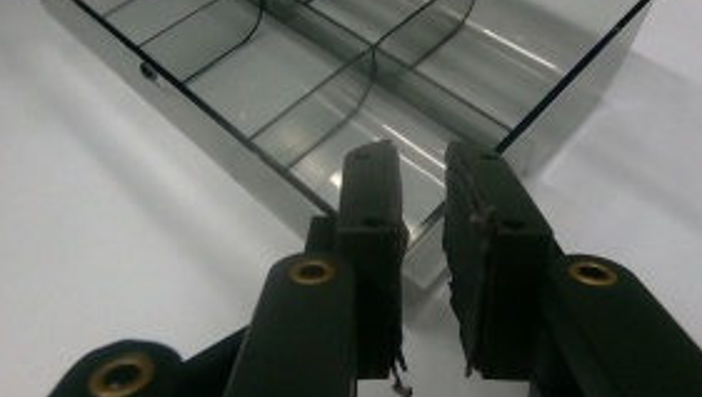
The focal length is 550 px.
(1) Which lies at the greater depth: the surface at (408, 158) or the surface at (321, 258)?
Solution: The surface at (408, 158).
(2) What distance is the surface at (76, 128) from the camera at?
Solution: 7.8 inches.
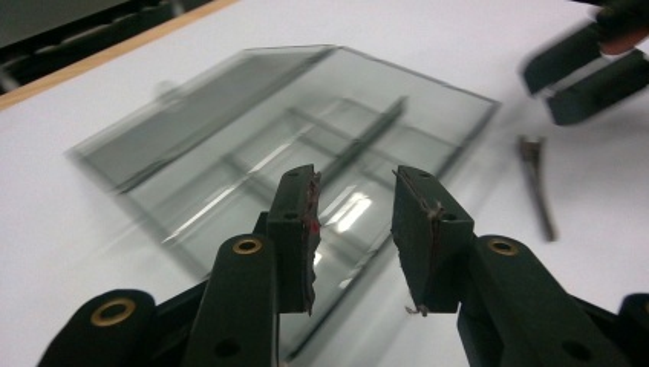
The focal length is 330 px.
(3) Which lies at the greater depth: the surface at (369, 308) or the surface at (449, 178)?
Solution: The surface at (449, 178).
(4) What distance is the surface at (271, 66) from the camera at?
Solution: 12.8 inches.
